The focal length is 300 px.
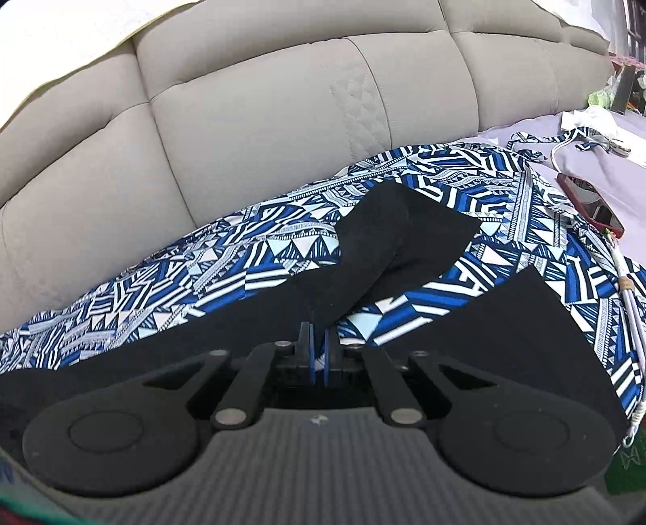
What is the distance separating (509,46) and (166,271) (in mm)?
957

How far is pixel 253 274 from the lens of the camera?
328 mm

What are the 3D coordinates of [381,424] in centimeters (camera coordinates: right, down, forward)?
(1.2, 3.4, 5.3)

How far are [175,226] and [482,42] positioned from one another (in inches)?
31.81

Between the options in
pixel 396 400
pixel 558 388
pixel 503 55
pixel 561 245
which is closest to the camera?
pixel 396 400

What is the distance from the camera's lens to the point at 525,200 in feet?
1.117

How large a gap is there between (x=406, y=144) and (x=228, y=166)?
0.316 meters

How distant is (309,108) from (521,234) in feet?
1.189

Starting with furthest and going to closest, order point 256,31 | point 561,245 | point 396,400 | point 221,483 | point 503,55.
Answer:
point 503,55
point 256,31
point 561,245
point 396,400
point 221,483

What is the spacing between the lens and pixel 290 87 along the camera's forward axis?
1.416 ft

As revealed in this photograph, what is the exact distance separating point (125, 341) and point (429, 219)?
0.380m

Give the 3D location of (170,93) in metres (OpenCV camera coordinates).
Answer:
(-0.251, -0.271, 0.404)

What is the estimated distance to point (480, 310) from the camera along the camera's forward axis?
22.9 centimetres

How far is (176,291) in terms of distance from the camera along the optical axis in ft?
1.108

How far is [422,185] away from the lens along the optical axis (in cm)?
40.4

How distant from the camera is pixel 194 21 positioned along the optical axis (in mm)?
357

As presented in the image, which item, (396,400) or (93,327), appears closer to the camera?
(396,400)

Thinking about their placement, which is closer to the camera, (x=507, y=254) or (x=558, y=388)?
(x=558, y=388)

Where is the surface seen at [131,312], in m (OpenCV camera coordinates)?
(-0.240, 0.072, 0.324)

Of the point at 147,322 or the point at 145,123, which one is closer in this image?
the point at 147,322

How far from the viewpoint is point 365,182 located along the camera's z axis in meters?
0.448

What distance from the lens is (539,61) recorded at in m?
0.577

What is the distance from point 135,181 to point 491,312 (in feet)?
1.691
